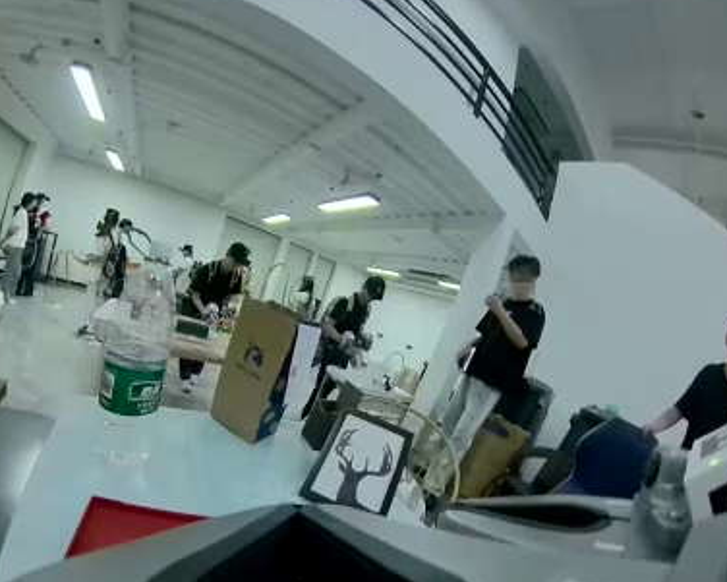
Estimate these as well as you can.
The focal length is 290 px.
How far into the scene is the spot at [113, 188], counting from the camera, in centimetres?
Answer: It's 369.4 cm away.
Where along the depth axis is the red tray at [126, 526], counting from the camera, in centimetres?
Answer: That's 18.1 cm.
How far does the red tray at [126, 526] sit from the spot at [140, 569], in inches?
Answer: 12.3 in or so.
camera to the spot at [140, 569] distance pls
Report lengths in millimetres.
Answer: That's 34 mm.
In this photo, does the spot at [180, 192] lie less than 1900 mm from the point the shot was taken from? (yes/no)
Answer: no
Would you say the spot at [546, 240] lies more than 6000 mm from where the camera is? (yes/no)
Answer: no
